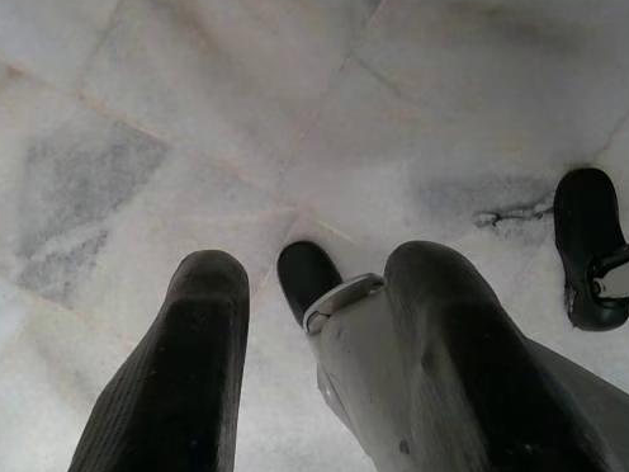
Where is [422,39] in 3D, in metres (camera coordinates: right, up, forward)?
(0.129, 0.235, 0.632)

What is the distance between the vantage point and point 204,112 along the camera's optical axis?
63.2cm

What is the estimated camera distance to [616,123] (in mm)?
643

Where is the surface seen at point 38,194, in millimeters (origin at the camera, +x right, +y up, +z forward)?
(-350, 53, 635)

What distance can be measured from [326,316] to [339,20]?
41.3 centimetres

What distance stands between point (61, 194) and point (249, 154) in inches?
9.61

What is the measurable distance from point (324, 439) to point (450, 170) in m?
0.37

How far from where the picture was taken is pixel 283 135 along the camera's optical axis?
635 mm

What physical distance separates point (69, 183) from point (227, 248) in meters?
0.22

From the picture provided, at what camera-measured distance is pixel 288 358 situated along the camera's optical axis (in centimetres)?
64.9

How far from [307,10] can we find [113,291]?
1.384 ft

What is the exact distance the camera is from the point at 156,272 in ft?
2.10

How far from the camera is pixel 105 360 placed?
0.65m

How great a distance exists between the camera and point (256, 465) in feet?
2.15

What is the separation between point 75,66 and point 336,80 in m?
0.33

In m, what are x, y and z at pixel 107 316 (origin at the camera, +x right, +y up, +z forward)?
(-0.265, -0.103, 0.642)

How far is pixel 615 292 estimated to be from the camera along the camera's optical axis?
56.4 cm

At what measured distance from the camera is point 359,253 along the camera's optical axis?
2.113ft
